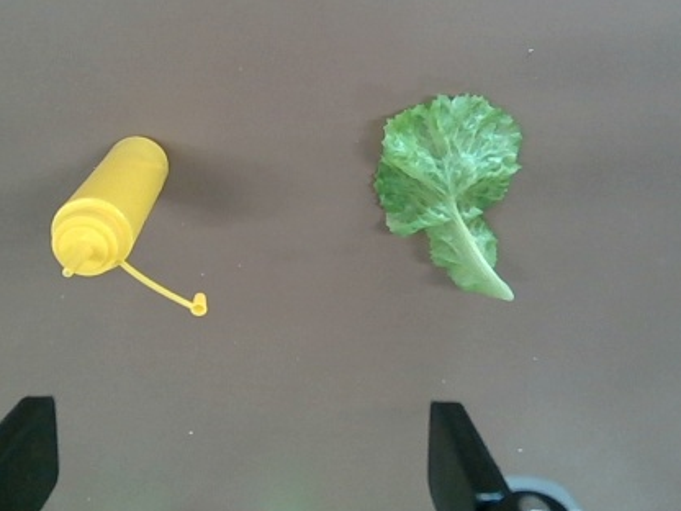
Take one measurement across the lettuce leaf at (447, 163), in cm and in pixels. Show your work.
Actual span ≈ 13.7 cm
Edges: (442, 267), (451, 97)
Span in pixels = sqrt((451 - 442)^2 + (267 - 97)^2) = 170 px
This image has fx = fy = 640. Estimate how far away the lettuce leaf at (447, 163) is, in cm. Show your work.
Distance from the camera = focal length * actual span / span in pixels = 640 * 13.7 / 170 = 51.6 cm
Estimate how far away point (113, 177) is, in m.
0.407
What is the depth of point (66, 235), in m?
0.356
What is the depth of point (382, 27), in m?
0.465
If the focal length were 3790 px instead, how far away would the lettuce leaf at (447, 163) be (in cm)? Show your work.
Distance from the camera = focal length * actual span / span in pixels = 3790 * 13.7 / 170 = 305.4 cm
